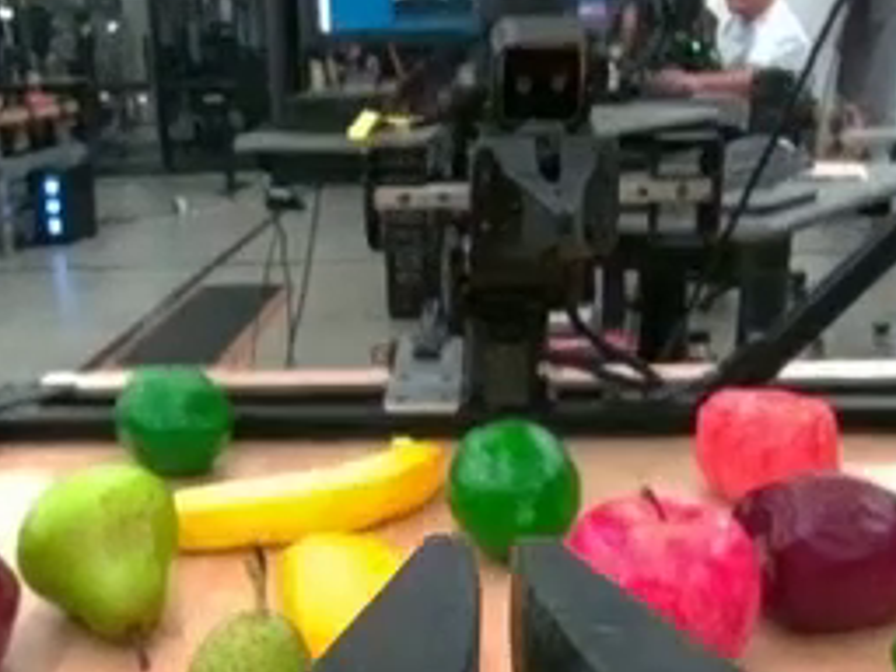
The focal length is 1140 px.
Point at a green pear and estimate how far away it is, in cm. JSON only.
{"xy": [99, 537], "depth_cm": 50.6}
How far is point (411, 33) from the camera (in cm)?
152.5
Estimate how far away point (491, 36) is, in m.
0.59
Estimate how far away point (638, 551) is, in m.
0.43
